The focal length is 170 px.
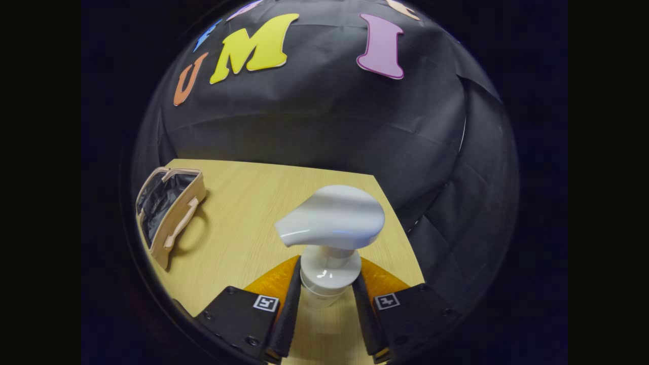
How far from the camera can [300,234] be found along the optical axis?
0.253ft

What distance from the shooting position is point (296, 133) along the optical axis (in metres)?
0.531

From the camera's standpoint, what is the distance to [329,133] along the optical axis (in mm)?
529

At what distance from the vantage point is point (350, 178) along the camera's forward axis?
1.708ft

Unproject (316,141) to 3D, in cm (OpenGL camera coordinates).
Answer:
(-2.1, 22.4, -55.0)

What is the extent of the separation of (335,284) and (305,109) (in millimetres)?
544

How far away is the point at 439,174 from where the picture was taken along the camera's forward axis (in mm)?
633

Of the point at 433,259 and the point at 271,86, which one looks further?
the point at 433,259

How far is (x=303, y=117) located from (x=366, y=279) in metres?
0.543

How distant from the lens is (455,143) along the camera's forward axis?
1.703 ft

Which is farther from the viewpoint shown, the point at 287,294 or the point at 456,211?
the point at 456,211

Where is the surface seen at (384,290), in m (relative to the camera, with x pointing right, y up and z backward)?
(0.041, -0.070, -0.089)

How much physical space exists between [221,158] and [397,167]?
2.366ft

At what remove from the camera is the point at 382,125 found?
50.2cm

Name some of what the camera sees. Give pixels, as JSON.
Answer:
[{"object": "white pump bottle", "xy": [329, 223]}]

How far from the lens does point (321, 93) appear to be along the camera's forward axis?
43.1cm

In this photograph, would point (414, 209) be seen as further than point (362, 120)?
Yes

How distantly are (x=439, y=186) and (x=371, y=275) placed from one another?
79.5cm
